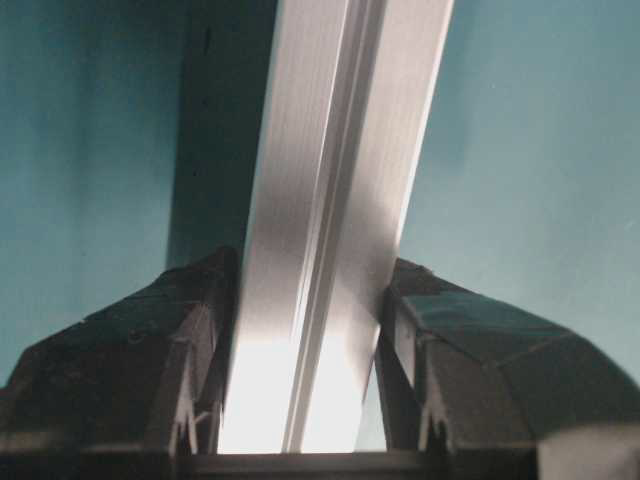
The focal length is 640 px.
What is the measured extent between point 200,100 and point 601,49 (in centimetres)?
10.3

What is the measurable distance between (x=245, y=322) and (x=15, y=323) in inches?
3.75

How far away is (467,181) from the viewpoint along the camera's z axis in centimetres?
17.4

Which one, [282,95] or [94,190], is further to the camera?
[94,190]

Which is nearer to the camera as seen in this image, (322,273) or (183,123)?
(322,273)

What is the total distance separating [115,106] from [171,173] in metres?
0.022

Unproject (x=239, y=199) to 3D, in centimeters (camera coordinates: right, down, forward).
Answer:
(-1.9, -1.0, 17.2)

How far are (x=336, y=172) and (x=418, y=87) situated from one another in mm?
22

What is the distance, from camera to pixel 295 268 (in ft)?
0.410

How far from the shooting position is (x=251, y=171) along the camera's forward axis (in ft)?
0.555

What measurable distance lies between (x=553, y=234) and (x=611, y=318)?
0.035 meters

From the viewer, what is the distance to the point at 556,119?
0.168m

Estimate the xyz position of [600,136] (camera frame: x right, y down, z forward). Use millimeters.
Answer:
(78, -27, 170)

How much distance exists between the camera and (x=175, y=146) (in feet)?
0.545

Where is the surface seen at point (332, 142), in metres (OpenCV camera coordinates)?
(0.004, -0.018, 0.120)

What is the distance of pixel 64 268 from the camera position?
0.589 ft

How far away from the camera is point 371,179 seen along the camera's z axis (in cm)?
12.0

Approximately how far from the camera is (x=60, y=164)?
0.168 meters

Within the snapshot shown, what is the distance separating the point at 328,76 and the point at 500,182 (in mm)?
79

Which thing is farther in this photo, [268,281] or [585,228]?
[585,228]

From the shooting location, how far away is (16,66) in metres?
0.157
